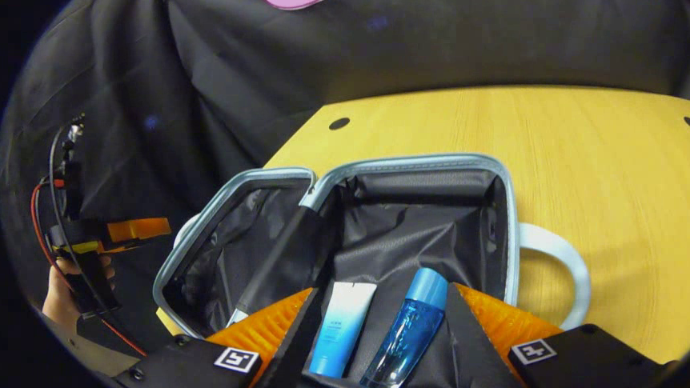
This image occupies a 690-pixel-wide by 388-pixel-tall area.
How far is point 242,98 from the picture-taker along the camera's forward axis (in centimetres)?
73.5

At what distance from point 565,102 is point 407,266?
493mm

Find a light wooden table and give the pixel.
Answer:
[627, 161]

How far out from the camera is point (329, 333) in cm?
22.0

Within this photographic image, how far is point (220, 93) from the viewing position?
0.705m

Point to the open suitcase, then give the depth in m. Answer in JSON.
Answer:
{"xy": [420, 165], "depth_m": 0.283}

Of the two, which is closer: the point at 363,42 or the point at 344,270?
the point at 344,270

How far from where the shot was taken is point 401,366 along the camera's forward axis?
0.165 m

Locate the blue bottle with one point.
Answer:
(404,332)

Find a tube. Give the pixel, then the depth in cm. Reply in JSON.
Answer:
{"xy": [346, 328], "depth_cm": 22.2}

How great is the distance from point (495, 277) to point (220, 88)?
87.9 centimetres

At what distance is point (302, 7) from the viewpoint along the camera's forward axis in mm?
438

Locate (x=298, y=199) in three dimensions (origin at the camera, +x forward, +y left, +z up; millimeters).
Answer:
(366, 67, -9)

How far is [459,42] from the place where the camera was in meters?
0.411

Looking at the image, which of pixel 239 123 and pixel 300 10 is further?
pixel 239 123

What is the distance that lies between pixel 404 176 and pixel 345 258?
0.431 ft

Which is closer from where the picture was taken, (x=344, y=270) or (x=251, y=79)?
(x=344, y=270)

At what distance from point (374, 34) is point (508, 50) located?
300 millimetres

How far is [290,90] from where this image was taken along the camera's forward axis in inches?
26.50

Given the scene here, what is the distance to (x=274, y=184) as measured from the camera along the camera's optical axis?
1.361 feet

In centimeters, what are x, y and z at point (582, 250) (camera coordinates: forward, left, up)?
(18.1, -25.2, -7.6)
